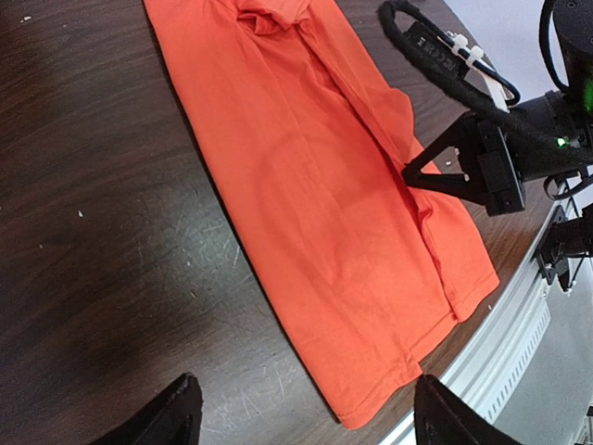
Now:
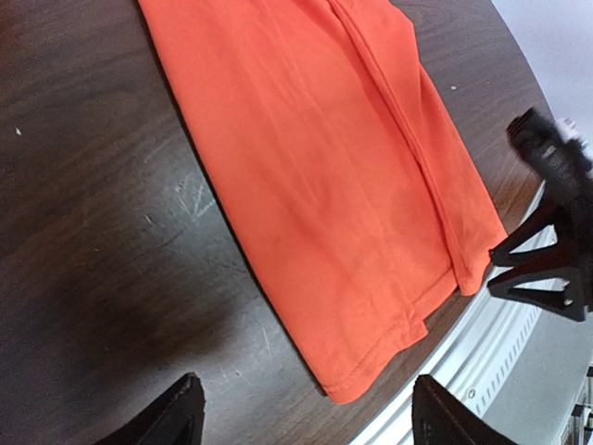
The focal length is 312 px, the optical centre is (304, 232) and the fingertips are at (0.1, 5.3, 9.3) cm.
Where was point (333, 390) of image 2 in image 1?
[346, 418]
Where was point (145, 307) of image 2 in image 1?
[188, 360]
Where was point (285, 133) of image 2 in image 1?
[305, 219]
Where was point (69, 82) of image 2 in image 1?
[120, 175]
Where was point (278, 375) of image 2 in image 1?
[289, 414]
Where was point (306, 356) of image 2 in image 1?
[324, 392]
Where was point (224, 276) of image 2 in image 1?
[251, 338]
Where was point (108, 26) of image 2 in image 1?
[153, 123]
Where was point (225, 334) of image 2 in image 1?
[250, 381]
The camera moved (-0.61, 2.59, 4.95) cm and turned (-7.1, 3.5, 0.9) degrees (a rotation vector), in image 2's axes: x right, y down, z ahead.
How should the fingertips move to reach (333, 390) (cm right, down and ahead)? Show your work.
Same point in image 1: (346, 418)
Lens distortion: too large to triangulate
Depth by eye ~ 18.4 cm
Right of the camera ~ 1.9 cm
Down from the camera ~ 10.2 cm
From the fingertips = (right, down, depth) - fingertips = (1.9, 10.2, 18.4) - (0.1, 5.3, 9.3) = (1.8, 4.9, 9.1) cm
Between the fingers? no
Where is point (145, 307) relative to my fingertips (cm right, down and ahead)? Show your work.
Same point in image 1: (188, 360)
Lens distortion: too large to triangulate
Depth by eye ~ 14.8 cm
Right of the camera ~ -8.5 cm
Down from the camera ~ 4.0 cm
From the fingertips = (right, down, depth) - fingertips = (-8.5, 4.0, 14.8) - (0.1, 5.3, 9.3) = (-8.6, -1.3, 5.5) cm
Between the fingers? no
